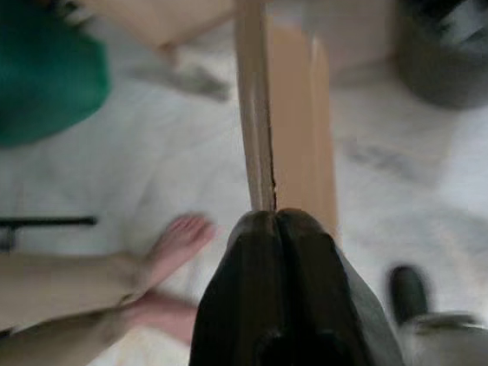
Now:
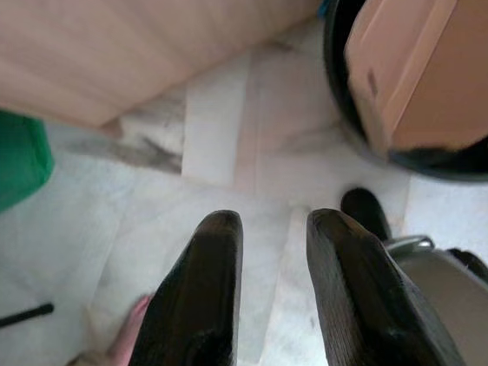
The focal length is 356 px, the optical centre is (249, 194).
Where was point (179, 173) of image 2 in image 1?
[226, 102]
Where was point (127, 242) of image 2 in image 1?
[170, 164]
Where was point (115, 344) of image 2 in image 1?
[149, 254]
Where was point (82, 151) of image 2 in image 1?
[138, 77]
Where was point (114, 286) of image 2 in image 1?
[153, 205]
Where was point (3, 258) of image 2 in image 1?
[57, 172]
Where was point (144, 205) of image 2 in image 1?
[190, 131]
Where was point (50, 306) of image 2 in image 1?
[93, 219]
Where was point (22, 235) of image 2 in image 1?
[75, 152]
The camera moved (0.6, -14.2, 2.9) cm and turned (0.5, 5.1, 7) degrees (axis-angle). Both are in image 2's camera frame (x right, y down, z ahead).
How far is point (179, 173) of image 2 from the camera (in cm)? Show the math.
Match in image 1: (226, 102)
Lens distortion: small
Without the rotation = (226, 102) rotated by (-0.5, -5.1, -7) degrees = (183, 110)
Shift in y = 110 - 173 = -63 px
Pixels from centre = 110 - 194 = -84 px
Depth = (focal length · move down - pixels from centre · move ahead) / shift = (356 · (-14.2) - (-84) · 2.9) / (-63) = (-5055.2 - (-243.6)) / (-63) = -4811.6 / (-63) = 76.4 cm
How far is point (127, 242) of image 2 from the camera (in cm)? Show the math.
Match in image 1: (170, 164)
Lens distortion: small
Without the rotation = (170, 164) rotated by (-0.5, -5.1, -7) degrees = (133, 178)
Shift in y = 178 - 242 = -64 px
Pixels from centre = 178 - 194 = -16 px
Depth = (focal length · move down - pixels from centre · move ahead) / shift = (356 · (-14.2) - (-16) · 2.9) / (-64) = (-5055.2 - (-46.4)) / (-64) = -5008.8 / (-64) = 78.3 cm
